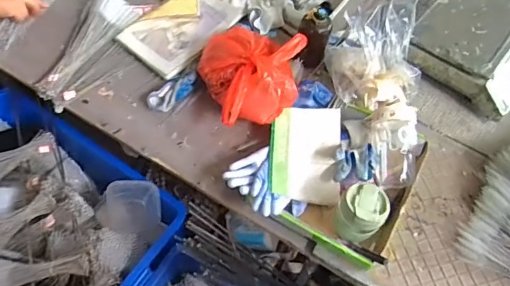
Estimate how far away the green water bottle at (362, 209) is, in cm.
79.7
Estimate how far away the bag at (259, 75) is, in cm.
95.6
